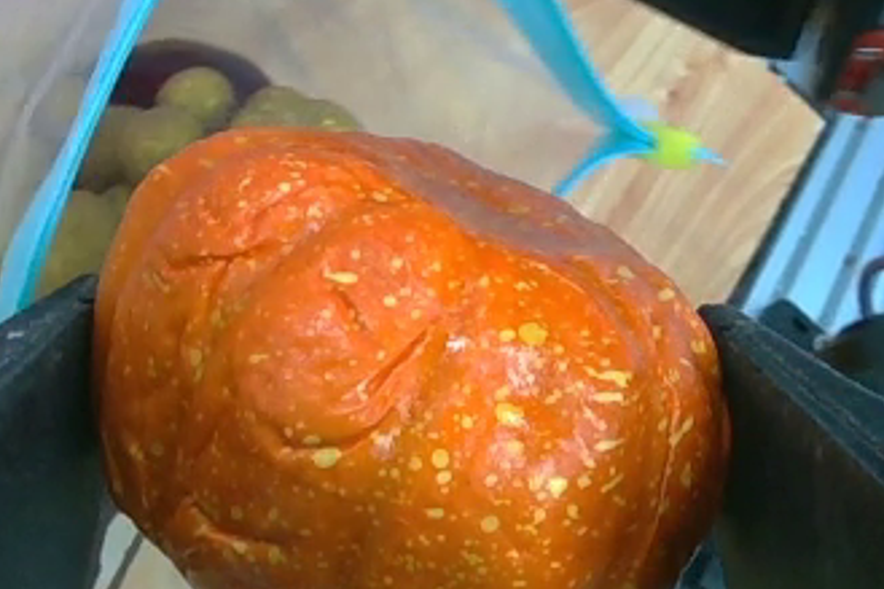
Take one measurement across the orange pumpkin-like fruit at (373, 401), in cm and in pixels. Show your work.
True size ≈ 7.3 cm
Edge pixels: (97, 303), (710, 522)
Size in the image = √((710 - 97)² + (522 - 303)²) = 651 px
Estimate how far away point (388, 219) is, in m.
0.109
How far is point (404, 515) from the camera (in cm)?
9.7
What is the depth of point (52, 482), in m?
0.119
